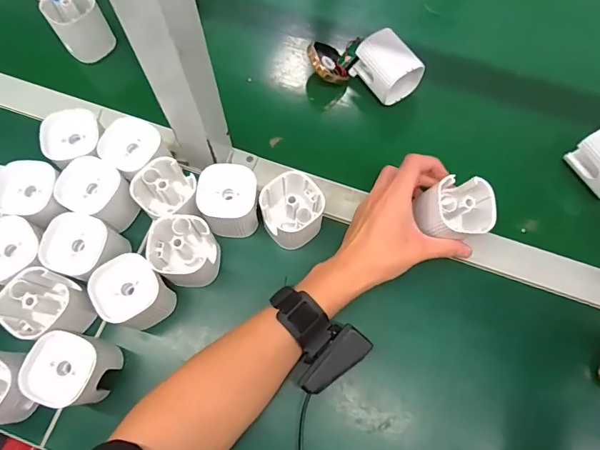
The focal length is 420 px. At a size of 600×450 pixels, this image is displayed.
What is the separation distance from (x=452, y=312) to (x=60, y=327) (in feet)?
1.17

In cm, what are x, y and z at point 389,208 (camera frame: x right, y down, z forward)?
(8.2, -1.5, 38.0)

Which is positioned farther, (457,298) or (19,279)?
(457,298)

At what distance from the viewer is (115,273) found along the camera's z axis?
0.37 m

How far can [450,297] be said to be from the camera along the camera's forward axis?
405mm

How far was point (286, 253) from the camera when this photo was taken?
45.2 centimetres

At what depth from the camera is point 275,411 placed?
0.39 metres

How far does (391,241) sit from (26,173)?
353 millimetres

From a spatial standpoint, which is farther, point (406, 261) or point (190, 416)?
point (406, 261)

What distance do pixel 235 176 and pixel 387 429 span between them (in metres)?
0.28

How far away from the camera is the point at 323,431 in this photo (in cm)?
38.0

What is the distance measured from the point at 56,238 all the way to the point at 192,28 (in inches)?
8.88

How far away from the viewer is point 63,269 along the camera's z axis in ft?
1.23

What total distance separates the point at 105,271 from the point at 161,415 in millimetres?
133

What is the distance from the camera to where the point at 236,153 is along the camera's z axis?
46.7 cm

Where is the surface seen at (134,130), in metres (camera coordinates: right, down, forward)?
(-0.163, -0.094, 0.411)

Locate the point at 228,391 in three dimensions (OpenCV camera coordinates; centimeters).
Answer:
(-5.8, 13.4, 33.7)

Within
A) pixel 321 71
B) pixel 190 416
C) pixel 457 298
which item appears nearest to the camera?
pixel 190 416

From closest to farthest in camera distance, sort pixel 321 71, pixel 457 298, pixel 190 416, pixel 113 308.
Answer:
1. pixel 190 416
2. pixel 113 308
3. pixel 457 298
4. pixel 321 71

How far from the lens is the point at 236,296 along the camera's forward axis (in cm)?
44.2

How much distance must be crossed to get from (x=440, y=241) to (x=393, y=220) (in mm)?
51

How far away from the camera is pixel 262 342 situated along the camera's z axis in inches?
14.09

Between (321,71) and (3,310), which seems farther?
(321,71)
